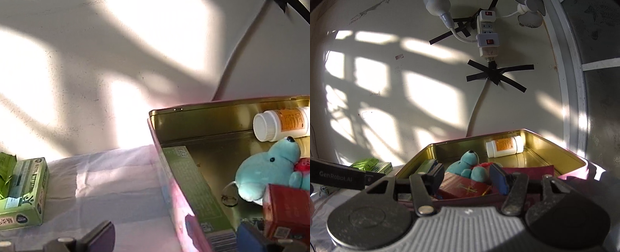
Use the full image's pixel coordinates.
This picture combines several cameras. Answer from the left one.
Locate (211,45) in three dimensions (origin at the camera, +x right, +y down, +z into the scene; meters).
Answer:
(0.088, -0.130, 0.431)

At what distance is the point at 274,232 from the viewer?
211 mm

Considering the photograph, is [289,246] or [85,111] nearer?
[289,246]

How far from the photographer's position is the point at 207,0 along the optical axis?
0.40 meters

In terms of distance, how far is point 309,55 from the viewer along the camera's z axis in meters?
0.47

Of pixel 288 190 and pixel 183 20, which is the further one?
pixel 183 20

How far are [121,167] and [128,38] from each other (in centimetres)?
19.0

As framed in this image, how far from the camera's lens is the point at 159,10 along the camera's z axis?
39.5 centimetres

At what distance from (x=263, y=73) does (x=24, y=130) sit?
1.361 ft

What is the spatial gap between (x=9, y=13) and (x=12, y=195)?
25.6cm

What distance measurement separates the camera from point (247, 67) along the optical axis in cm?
45.8

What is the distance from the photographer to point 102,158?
0.43 meters

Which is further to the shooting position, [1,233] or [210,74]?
[210,74]

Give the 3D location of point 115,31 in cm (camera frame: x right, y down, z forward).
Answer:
(-5.9, -14.0, 39.7)

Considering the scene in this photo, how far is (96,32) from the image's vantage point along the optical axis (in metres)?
0.39

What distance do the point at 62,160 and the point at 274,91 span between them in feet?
1.28

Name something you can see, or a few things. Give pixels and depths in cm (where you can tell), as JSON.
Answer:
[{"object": "white pill bottle", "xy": [285, 124], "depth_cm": 41.4}, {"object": "green carton", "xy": [17, 200], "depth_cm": 30.1}, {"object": "teal plush toy", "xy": [272, 171], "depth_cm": 27.1}, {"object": "gold-lined pink tin", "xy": [178, 183]}]

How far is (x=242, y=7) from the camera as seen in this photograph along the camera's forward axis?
0.41 metres
